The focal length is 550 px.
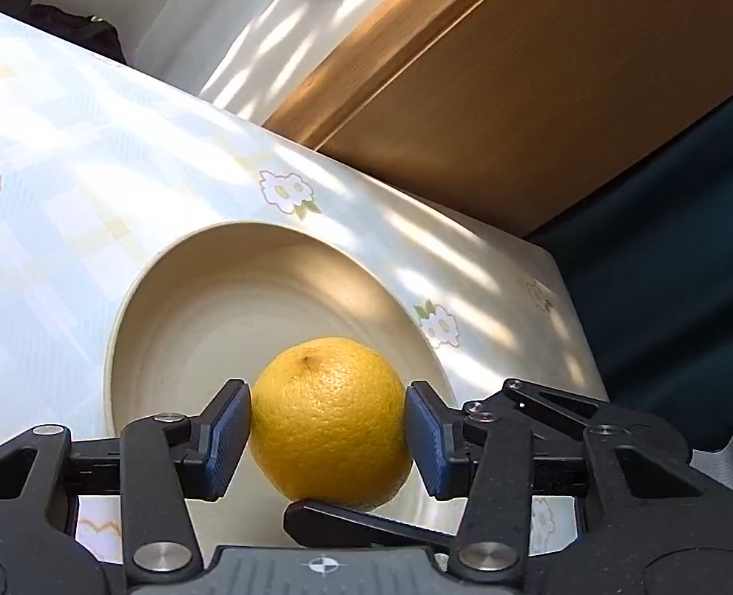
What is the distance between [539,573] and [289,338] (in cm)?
21.2

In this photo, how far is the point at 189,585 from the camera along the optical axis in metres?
0.06

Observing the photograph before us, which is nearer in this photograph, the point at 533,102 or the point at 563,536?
the point at 563,536

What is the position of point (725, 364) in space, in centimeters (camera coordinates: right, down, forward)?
(39.8, 7.9, 51.6)

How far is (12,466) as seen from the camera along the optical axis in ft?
0.26

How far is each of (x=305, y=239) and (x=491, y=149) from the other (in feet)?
0.83

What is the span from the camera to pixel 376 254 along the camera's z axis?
36.3cm

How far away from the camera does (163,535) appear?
0.07 meters

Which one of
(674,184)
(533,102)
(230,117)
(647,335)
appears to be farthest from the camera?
(647,335)

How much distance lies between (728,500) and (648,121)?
0.50 m

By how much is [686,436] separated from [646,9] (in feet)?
1.48

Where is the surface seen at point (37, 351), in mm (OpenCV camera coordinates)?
(-120, 22, 177)

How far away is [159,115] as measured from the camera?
0.28 meters

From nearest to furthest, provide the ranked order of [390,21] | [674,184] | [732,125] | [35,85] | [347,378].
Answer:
[347,378]
[35,85]
[390,21]
[732,125]
[674,184]

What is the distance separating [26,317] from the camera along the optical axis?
0.18m

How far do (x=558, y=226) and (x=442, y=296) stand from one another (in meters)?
0.29

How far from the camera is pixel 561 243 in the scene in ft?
2.05

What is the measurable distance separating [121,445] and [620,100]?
1.568 feet

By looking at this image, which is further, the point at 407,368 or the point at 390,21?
the point at 390,21

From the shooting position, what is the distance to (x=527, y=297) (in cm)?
50.2

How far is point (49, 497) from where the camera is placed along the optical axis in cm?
6.9

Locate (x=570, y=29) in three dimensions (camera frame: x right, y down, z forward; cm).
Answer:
(15.3, -19.3, 35.0)
